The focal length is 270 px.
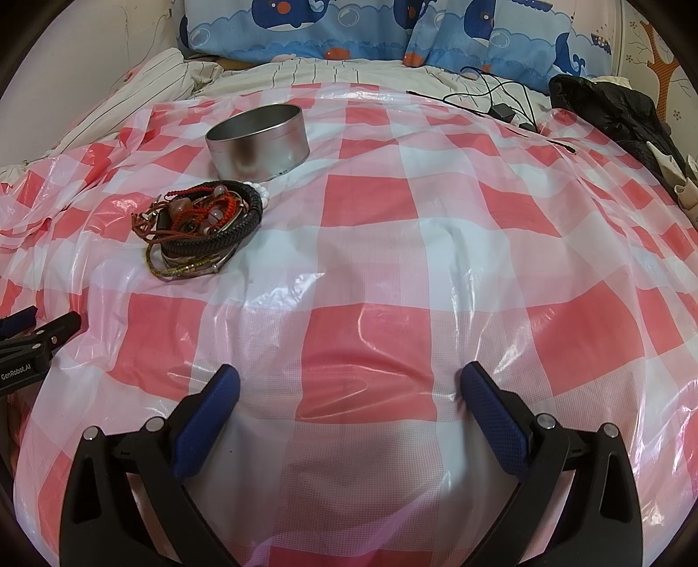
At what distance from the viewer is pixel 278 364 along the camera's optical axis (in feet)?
0.343

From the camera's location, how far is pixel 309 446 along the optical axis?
83mm

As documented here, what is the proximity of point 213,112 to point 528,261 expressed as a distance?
55.3cm

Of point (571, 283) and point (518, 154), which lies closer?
point (571, 283)

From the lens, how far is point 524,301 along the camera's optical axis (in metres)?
0.119

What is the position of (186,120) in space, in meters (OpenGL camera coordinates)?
(-0.319, 0.335, -0.369)

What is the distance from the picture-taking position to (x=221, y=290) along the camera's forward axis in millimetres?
128

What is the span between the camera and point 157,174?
20.8 centimetres

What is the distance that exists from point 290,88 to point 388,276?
1.610ft

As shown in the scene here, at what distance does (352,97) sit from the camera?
38.7 cm

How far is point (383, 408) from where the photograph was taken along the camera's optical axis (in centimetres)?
9.3

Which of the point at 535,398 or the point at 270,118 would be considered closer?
the point at 535,398

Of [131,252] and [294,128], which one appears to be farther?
[294,128]

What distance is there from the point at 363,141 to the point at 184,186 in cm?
18.7

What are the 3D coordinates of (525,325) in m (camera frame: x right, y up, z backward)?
(0.086, -0.016, -0.111)

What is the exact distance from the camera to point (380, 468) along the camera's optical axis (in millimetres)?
78

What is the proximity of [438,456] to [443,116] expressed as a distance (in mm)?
418

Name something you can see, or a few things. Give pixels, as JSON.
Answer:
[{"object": "black garment", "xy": [611, 117]}, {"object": "charger cable", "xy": [493, 100]}]
